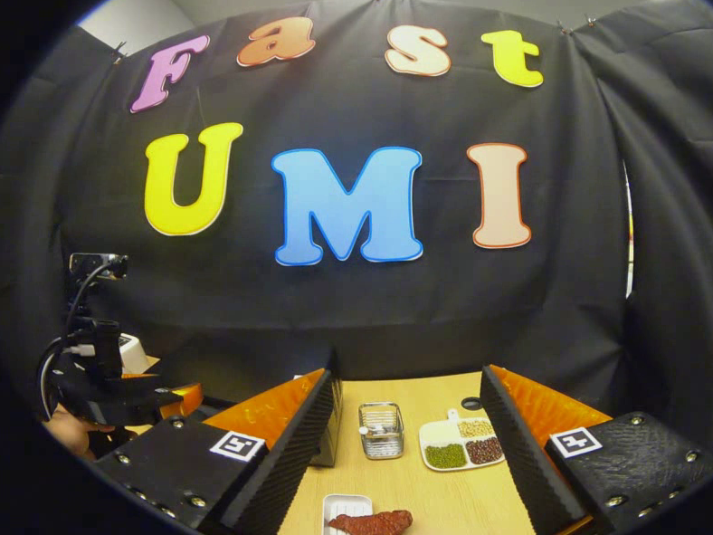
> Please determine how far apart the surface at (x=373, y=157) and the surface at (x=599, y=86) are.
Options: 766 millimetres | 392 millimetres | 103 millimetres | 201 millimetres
766 millimetres
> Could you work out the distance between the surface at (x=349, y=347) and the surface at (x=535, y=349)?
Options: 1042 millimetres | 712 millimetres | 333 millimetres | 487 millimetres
487 millimetres
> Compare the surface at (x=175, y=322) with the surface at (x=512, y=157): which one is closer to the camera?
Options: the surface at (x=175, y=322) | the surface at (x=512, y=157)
the surface at (x=512, y=157)
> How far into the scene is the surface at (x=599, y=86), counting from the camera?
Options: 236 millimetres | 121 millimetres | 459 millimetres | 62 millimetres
459 millimetres
